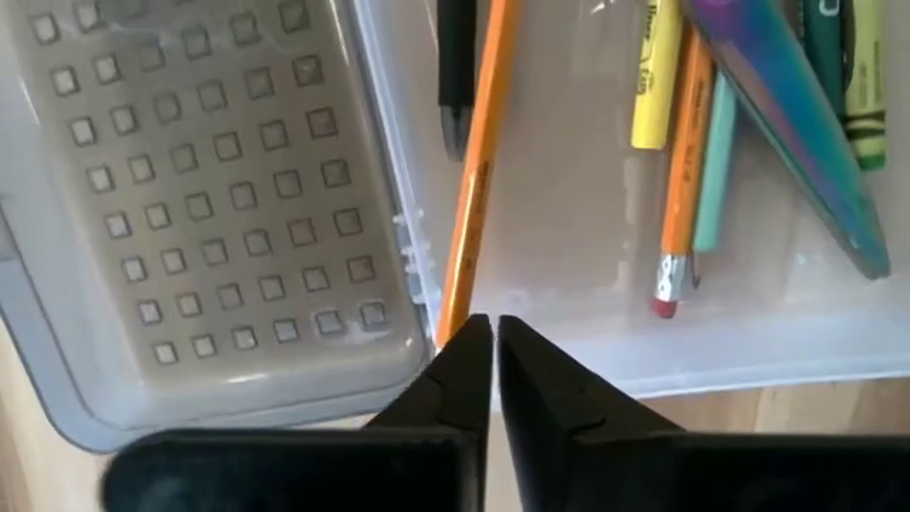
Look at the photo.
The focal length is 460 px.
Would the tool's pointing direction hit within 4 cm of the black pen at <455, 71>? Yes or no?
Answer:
No
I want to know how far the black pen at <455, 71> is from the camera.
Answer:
The depth is 13.5 cm.
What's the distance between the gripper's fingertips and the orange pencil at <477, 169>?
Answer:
That's about 4.7 cm.
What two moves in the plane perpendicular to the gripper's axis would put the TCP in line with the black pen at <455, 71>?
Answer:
You'd move 1.1 cm to the left and 6.1 cm up.
